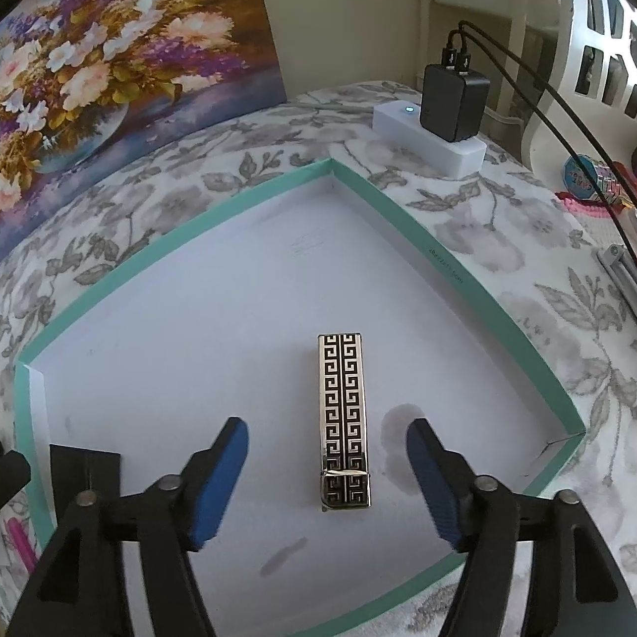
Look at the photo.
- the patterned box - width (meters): 0.019
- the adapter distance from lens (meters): 0.165
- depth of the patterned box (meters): 0.126
